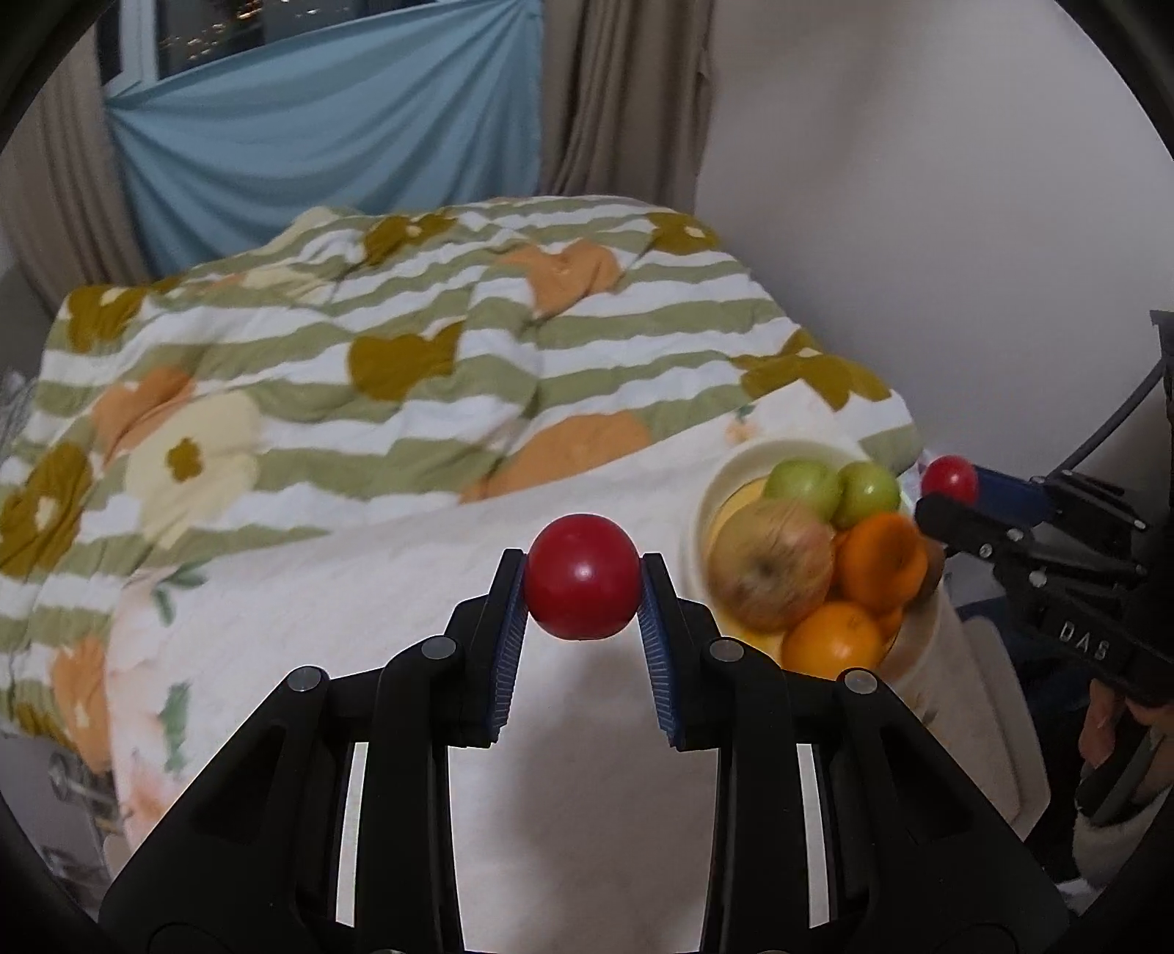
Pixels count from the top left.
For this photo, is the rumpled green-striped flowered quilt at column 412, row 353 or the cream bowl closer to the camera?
the cream bowl
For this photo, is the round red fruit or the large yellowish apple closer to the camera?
the round red fruit
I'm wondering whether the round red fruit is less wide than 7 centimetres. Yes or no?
yes
